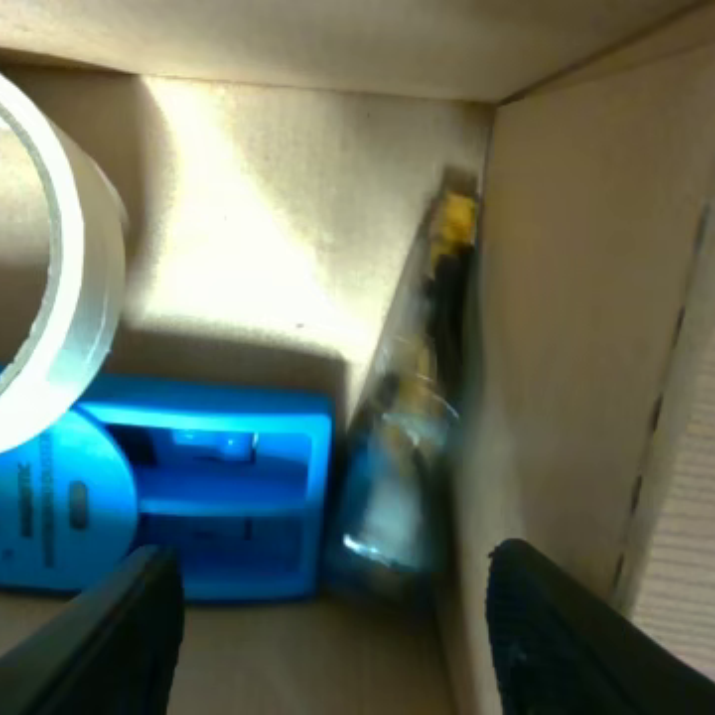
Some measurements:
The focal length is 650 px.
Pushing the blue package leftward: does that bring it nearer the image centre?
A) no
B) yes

A) no

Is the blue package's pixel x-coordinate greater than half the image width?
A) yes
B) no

B) no

